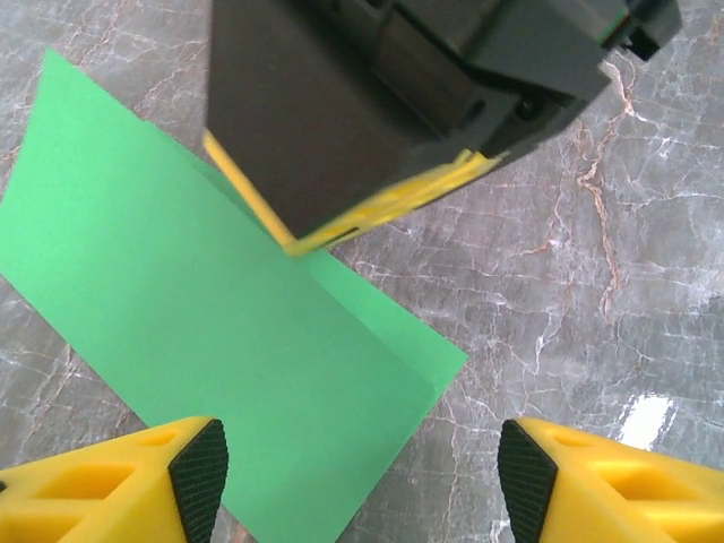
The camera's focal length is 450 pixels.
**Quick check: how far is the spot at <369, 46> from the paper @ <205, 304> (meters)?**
~0.128 m.

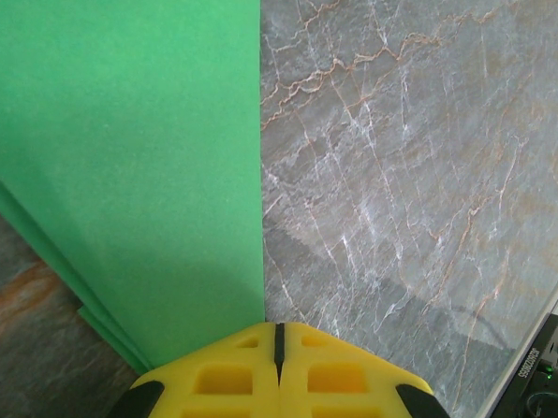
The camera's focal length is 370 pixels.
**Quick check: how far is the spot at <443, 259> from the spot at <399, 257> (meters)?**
~0.042 m.

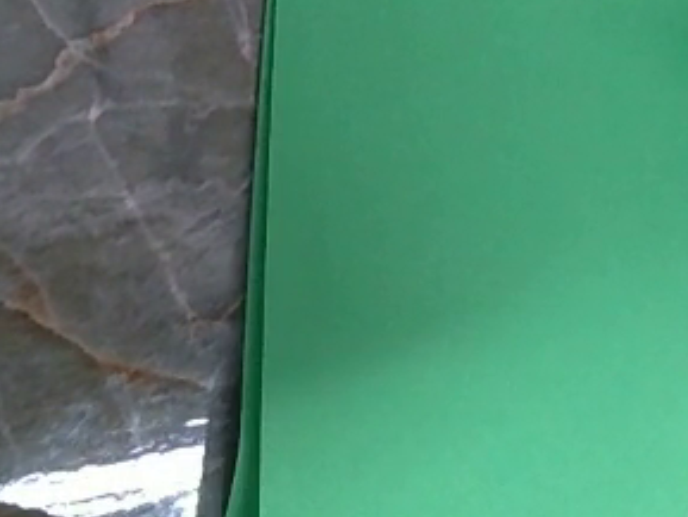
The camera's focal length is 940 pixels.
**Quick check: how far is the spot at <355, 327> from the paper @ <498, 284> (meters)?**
~0.023 m.

